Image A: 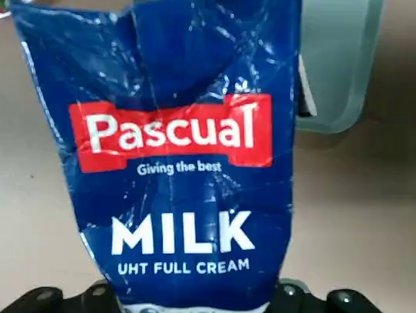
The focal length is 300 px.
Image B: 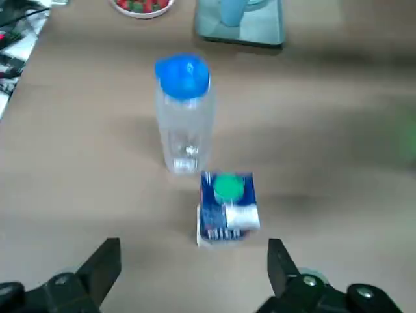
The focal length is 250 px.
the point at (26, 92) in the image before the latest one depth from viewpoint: 13.3 in.
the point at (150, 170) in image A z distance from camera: 3.3 in.
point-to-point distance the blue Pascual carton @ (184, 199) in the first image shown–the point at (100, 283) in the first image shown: 2.2 in.
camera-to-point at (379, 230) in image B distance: 19.8 in.
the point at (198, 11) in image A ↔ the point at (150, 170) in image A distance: 1.7 in.
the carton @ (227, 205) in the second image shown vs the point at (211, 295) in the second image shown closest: The carton @ (227, 205) in the second image shown.
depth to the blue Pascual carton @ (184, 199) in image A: 3.3 in.
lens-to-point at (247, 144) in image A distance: 3.0 in.
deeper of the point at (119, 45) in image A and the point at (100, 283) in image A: The point at (100, 283) in image A.
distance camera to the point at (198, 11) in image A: 2.8 in.
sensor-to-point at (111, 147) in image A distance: 3.2 in.
